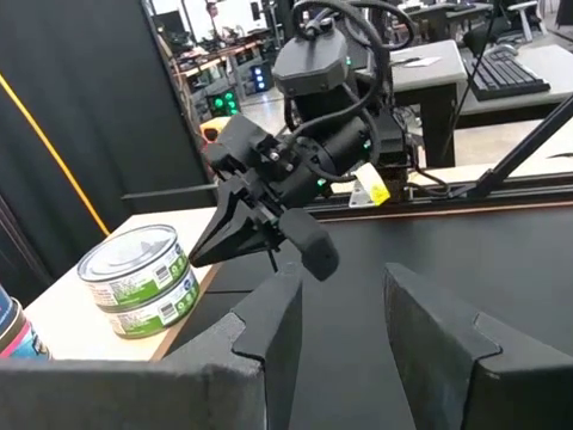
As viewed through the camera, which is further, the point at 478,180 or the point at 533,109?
the point at 533,109

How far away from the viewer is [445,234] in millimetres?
618

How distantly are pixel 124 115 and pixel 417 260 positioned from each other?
163.8cm

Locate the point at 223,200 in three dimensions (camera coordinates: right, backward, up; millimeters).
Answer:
(-58, -368, 14)

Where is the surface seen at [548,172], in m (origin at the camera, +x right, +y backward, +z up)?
(0.494, -0.698, 0.080)

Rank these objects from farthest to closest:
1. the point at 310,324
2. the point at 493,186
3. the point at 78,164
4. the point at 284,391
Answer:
the point at 78,164 > the point at 493,186 > the point at 310,324 > the point at 284,391

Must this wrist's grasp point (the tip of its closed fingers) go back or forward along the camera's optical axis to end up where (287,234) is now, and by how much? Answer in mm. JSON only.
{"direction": "forward", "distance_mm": 194}

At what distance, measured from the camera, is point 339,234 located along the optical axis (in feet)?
2.290

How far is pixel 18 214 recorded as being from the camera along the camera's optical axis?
5.361 ft

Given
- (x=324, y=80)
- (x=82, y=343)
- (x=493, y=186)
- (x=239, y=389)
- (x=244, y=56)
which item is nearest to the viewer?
(x=239, y=389)

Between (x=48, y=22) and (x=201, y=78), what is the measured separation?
3969 mm

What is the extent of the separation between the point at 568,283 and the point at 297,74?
427 mm

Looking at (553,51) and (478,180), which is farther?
(553,51)

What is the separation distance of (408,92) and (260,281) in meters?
0.658

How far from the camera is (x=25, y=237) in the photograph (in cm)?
164.8

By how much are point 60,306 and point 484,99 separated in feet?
3.367

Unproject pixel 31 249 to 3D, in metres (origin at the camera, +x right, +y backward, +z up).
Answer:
(-1.064, -1.659, -0.143)

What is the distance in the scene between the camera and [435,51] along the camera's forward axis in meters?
1.236

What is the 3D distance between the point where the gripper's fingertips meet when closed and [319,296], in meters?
0.463

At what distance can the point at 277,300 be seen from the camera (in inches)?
3.16

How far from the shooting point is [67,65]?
1.648 meters

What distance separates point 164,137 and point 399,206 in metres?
1.506

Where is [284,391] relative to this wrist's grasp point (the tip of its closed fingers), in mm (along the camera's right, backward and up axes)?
(-16, 30, -16)

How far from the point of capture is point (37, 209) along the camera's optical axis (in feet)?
5.500

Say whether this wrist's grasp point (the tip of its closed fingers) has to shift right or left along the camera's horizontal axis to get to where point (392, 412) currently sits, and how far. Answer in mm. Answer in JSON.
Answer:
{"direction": "right", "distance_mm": 90}

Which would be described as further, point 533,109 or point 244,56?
point 244,56

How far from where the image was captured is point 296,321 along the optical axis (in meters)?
0.092
